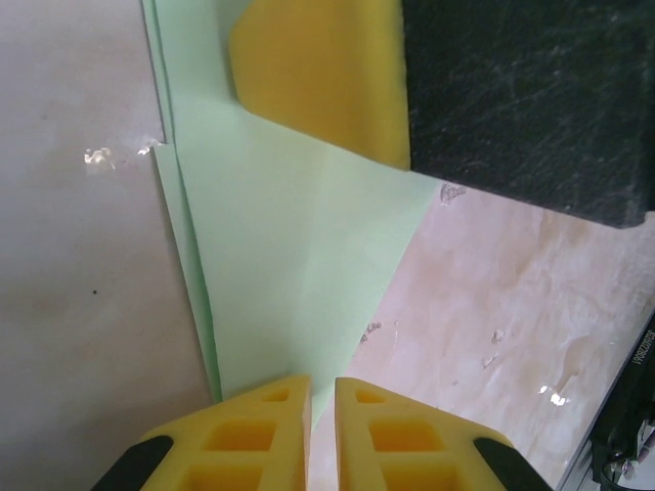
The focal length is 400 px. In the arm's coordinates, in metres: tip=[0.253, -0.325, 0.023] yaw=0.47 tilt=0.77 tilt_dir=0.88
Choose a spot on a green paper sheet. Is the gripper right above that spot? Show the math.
Green paper sheet: pixel (305, 225)
Where the gripper would land: (300, 381)
Gap right in the image ≈ 0.001 m
Gap up in the image ≈ 0.039 m
Image right, in the arm's axes = (cos(yaw), sin(yaw)) = (cos(0.47), sin(0.47)) = (0.892, 0.453)
Image up, in the arm's axes = (-sin(yaw), cos(yaw)) = (-0.453, 0.892)
Move = gap right * image right + gap up * image up = 0.001 * (0.892, 0.453) + 0.039 * (-0.453, 0.892) = (-0.017, 0.035) m
New position = tip + move = (0.253, -0.325) + (-0.017, 0.035) = (0.236, -0.290) m
Distance to move = sqrt((-0.017)^2 + 0.035^2) = 0.039 m
Lined up (within 0.02 m)? 0.039 >= 0.02, so no
